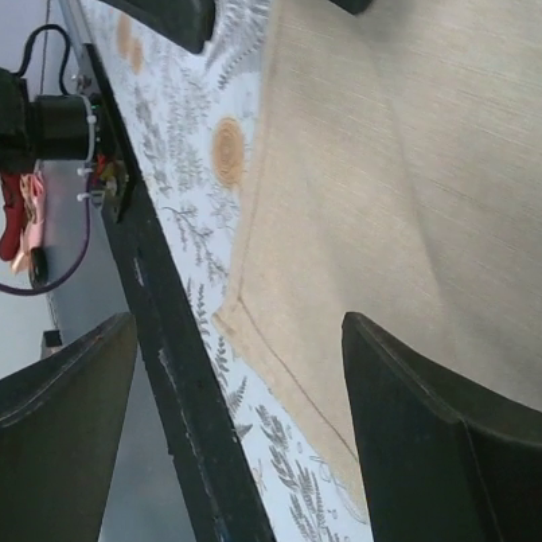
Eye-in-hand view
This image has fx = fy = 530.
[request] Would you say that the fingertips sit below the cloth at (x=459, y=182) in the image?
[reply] yes
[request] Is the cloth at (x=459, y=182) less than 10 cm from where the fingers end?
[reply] yes
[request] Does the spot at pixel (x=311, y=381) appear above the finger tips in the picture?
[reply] no
